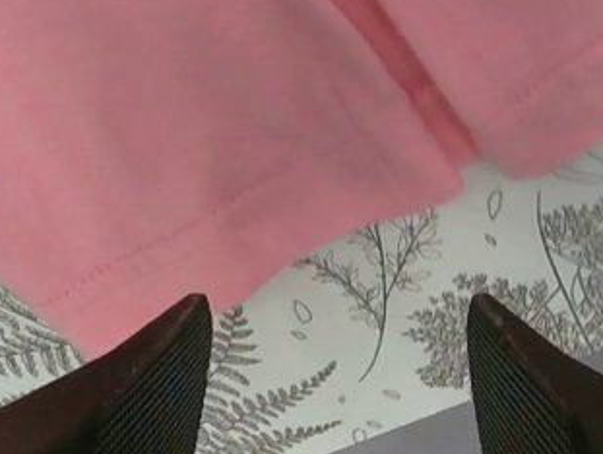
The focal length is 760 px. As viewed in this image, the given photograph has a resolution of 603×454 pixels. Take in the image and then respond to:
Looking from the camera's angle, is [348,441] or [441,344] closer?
[441,344]

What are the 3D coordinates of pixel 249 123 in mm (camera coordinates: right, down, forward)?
(-11, -22, 164)

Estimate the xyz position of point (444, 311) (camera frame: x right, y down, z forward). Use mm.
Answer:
(39, 22, 203)

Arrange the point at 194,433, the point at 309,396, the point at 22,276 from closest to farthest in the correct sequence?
the point at 194,433
the point at 22,276
the point at 309,396

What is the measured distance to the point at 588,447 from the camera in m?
0.076

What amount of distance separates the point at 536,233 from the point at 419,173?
0.124 feet

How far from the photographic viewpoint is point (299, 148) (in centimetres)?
16.6

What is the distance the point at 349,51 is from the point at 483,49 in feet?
0.085

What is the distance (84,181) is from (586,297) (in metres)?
0.130

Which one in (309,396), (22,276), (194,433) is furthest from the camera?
(309,396)

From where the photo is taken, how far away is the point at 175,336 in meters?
0.121

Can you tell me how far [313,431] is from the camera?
0.239 metres

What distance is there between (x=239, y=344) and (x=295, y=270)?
32 millimetres

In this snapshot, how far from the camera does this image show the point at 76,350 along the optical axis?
0.704 ft

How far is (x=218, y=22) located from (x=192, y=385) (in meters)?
0.069

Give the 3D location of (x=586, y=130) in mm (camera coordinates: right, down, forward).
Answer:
(59, -20, 153)

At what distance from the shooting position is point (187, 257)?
0.613 feet

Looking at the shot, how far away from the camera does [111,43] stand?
15.4cm

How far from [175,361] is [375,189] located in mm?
69

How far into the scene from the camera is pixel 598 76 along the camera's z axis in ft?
0.476

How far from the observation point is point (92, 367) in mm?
107

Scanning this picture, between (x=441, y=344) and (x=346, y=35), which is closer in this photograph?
(x=346, y=35)
